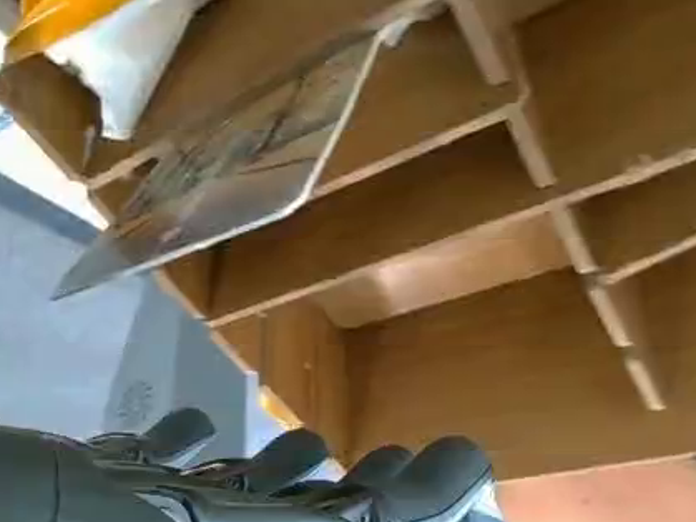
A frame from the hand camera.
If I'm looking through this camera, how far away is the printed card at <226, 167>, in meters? roughly 0.129 meters
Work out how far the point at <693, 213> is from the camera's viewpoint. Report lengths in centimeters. roughly 16.4 centimeters
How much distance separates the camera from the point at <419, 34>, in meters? roughly 0.165 meters
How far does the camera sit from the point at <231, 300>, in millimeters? roughly 202 millimeters
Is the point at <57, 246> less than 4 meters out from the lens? yes
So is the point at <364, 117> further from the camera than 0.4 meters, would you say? no
